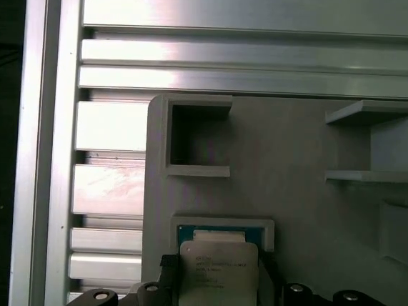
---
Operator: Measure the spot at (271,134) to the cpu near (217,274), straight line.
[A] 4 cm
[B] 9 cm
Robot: B
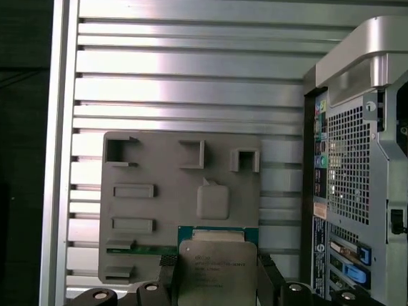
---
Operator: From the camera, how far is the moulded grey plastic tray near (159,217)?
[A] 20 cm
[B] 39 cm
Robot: B
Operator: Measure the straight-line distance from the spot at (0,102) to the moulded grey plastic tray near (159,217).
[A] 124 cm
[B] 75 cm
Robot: A
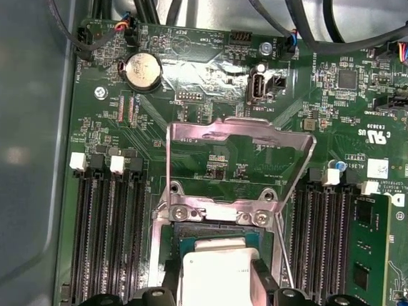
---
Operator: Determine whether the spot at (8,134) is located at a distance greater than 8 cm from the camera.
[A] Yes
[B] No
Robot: A
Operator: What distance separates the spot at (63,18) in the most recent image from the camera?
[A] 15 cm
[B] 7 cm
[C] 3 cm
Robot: A
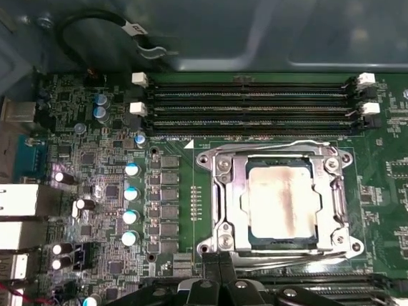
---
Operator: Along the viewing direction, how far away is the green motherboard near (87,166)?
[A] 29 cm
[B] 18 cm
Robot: B
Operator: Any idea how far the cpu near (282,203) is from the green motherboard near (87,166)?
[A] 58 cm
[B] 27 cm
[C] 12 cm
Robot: C
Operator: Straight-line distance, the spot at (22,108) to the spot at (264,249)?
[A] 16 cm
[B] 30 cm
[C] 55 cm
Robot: A
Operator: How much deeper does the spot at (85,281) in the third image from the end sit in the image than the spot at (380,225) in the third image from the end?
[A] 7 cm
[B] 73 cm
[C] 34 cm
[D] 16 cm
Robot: D
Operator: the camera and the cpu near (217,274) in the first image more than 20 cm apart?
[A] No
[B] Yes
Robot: A
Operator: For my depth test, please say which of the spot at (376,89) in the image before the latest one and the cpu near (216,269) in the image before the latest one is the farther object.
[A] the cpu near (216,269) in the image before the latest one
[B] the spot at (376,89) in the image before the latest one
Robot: B
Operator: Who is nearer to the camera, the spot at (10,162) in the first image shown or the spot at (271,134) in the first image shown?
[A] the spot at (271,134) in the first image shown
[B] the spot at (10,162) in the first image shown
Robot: A
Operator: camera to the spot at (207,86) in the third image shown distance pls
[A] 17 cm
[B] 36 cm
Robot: A
